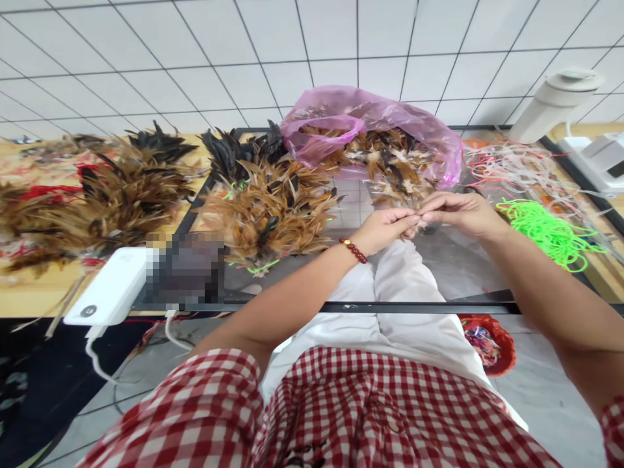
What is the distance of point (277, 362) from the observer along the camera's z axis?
0.419 m

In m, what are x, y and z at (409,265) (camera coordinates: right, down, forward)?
(0.238, 0.102, 0.468)

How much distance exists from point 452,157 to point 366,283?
433 millimetres

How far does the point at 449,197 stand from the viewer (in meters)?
0.243

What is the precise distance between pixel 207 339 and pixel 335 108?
54.2cm

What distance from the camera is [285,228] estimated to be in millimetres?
344

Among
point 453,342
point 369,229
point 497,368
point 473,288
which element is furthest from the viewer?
point 473,288

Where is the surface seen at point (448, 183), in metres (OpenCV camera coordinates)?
(0.268, -0.133, 0.364)

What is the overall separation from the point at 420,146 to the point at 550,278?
421 mm

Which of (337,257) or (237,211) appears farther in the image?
(237,211)

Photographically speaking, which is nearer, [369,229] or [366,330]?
[369,229]

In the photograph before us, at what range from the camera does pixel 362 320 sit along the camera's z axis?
0.447m

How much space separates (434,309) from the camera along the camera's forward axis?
0.262 m

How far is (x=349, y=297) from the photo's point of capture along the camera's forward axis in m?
0.490

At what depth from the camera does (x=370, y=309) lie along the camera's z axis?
279 mm

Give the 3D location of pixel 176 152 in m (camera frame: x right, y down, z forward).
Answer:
(-0.304, -0.250, 0.549)

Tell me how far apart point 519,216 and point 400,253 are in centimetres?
28.3

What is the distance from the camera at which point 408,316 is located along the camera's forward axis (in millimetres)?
409

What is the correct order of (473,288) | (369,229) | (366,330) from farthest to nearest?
(473,288) > (366,330) > (369,229)

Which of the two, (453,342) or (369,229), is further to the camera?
(453,342)

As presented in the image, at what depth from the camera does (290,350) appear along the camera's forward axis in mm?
421

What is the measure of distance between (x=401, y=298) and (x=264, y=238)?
1.153 feet

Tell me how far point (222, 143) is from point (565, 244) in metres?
0.653
